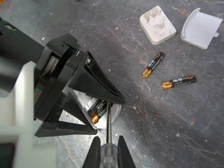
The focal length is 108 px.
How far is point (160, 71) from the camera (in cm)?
16.7
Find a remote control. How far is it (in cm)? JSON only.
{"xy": [114, 113], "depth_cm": 15.9}
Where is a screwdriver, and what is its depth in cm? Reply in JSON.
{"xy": [109, 157], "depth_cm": 7.3}
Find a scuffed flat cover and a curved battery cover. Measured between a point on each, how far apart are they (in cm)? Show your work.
Scuffed flat cover: at (157, 25), depth ≈ 17.1 cm
Curved battery cover: at (199, 28), depth ≈ 16.2 cm
Gap across the image ≈ 6.0 cm
Depth gap = 17.1 − 16.2 = 0.9 cm
Distance = √(gap across the image² + depth gap²) = √(6.0² + 0.9²) = 6.1 cm
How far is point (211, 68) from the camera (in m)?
0.151
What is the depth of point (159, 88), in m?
0.162
